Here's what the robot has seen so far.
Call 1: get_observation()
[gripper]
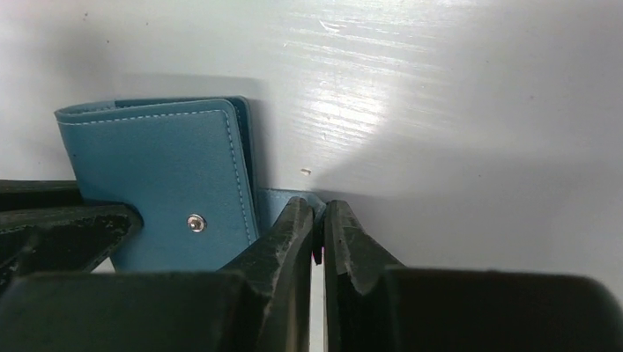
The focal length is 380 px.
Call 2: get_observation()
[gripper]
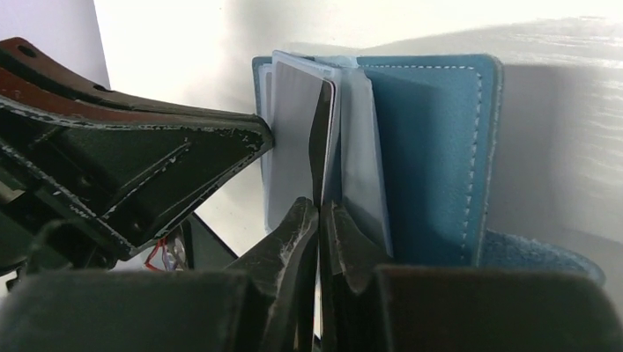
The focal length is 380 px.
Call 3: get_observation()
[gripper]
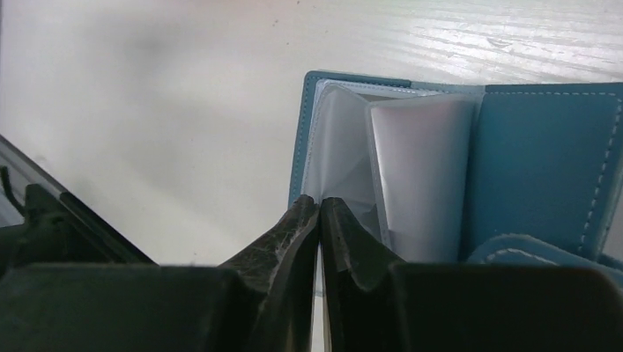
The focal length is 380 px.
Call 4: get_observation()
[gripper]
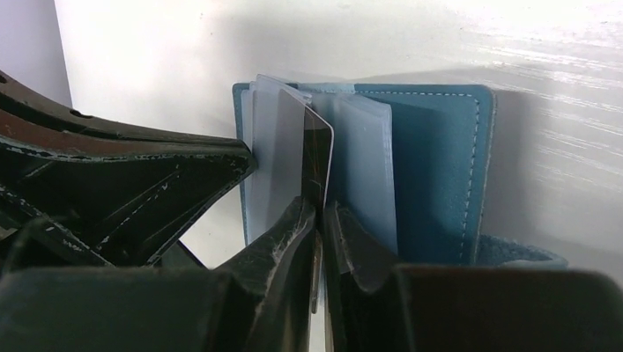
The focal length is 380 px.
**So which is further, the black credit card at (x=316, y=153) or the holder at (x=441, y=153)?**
black credit card

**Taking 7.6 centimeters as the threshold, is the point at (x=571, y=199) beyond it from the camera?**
yes

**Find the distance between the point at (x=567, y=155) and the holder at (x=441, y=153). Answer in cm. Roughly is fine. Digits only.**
3

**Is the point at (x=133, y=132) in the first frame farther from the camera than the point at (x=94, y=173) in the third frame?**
no

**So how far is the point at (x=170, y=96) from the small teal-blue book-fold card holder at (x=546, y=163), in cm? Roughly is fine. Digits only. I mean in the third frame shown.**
25

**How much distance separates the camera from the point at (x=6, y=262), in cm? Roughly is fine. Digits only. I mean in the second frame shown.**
17

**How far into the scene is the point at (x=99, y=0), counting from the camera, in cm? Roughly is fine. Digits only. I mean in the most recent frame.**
38

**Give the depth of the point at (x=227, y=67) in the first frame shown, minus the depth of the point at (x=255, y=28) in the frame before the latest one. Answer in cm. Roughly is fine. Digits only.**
-7

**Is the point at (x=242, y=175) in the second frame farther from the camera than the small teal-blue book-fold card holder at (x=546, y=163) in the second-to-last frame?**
yes

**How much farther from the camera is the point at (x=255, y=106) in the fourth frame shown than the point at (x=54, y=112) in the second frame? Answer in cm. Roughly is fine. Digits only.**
4

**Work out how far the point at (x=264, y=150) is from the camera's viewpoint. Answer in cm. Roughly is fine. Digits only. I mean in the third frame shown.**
23

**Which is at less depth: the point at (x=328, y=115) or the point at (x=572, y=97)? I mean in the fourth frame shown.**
point at (x=572, y=97)

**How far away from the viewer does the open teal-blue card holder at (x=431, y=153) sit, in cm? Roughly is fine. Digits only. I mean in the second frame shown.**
12

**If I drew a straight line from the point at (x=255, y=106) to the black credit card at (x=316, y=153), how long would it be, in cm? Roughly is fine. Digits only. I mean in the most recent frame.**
6

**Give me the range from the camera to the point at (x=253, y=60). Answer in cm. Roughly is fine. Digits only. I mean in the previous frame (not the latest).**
22

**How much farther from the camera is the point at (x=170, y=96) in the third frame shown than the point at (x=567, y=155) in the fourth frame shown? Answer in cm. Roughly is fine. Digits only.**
18

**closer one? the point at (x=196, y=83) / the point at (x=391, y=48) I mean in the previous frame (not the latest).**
point at (x=391, y=48)

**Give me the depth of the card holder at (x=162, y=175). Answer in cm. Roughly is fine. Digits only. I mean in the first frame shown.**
16

